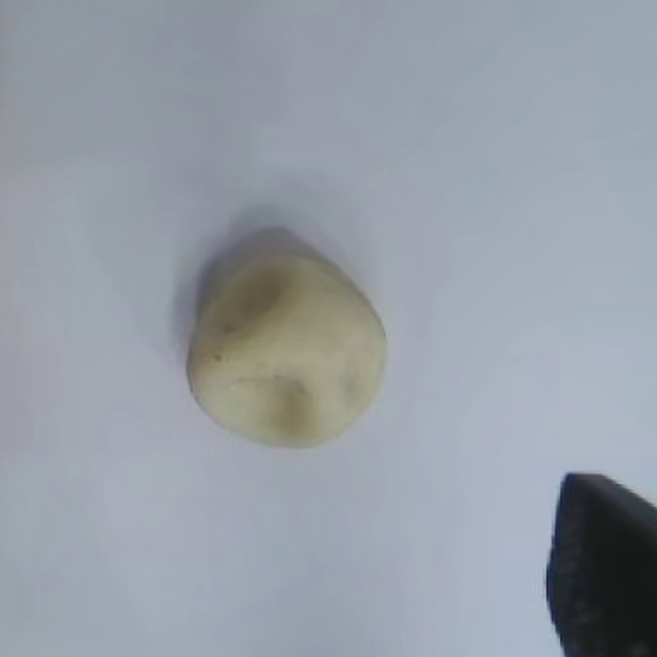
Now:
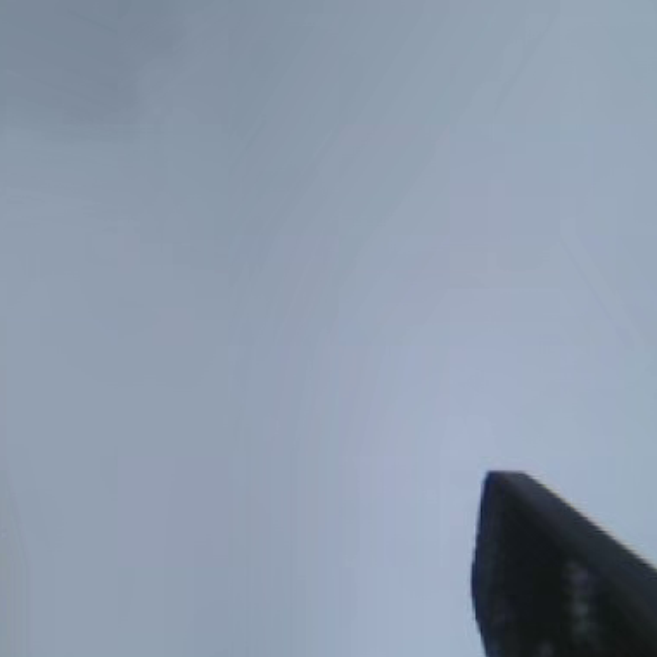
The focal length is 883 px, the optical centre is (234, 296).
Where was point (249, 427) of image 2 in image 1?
[349, 51]
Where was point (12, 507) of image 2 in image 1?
[85, 129]
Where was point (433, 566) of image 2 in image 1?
[546, 222]
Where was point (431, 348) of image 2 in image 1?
out of view
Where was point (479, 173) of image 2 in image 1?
out of view
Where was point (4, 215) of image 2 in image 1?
out of view
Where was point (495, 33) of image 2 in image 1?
out of view
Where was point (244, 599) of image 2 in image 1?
[329, 247]
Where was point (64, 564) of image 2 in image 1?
[137, 197]
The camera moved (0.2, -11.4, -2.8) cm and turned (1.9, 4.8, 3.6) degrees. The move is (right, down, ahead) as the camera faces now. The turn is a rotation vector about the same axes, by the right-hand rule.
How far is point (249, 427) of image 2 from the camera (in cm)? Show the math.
In image 1: (349, 51)
Lens distortion: small
With the camera's turn undone = (349, 51) rotated by (-1.9, -4.8, -3.6) degrees = (259, 79)
Shift in y = 79 - 427 = -348 px
Pixels from centre = 79 - 296 = -217 px
Depth = (focal length × move down - pixels from centre × move ahead) / shift = (883 × (-11.4) - (-217) × (-2.8)) / (-348) = (-10066.2 - 607.6) / (-348) = -10673.8 / (-348) = 30.7 cm
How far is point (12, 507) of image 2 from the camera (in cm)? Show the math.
In image 1: (85, 129)
Lens distortion: small
With the camera's turn undone = (85, 129) rotated by (-1.9, -4.8, -3.6) degrees = (-1, 168)
Shift in y = 168 - 507 = -339 px
Pixels from centre = 168 - 296 = -128 px
Depth = (focal length × move down - pixels from centre × move ahead) / shift = (883 × (-11.4) - (-128) × (-2.8)) / (-339) = (-10066.2 - 358.4) / (-339) = -10424.6 / (-339) = 30.8 cm
